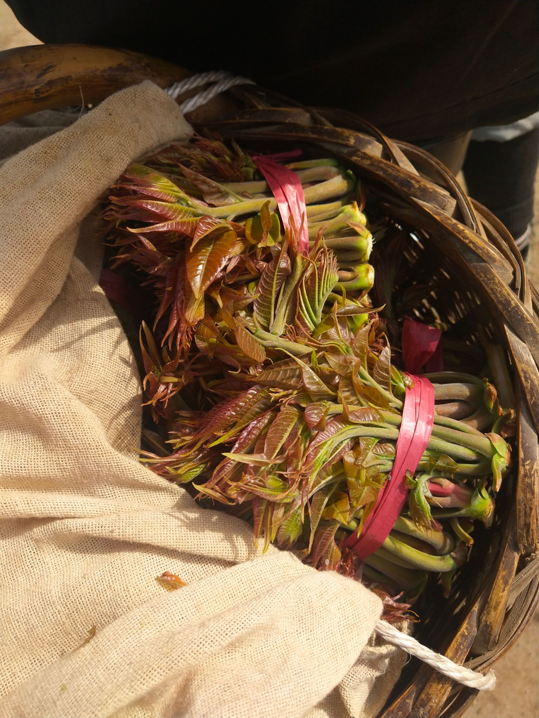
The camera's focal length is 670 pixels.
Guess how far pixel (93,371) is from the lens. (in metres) From the viewpoint of this photo, pixel (93,371) is 0.385 metres away.
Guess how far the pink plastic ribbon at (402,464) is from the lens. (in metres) The z-distance from the camera to the pink plastic ribbon at (402,464) is 0.371 metres.
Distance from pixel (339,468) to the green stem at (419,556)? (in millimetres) Between the green stem at (419,556) and pixel (339,468), the distance is 82 millimetres.
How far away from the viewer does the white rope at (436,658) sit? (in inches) Looking through the camera, the white rope at (436,658) is about 14.2 inches away.
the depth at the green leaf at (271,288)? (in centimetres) The green leaf at (271,288) is at a depth of 36.2 centimetres.
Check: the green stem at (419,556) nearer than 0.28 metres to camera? no
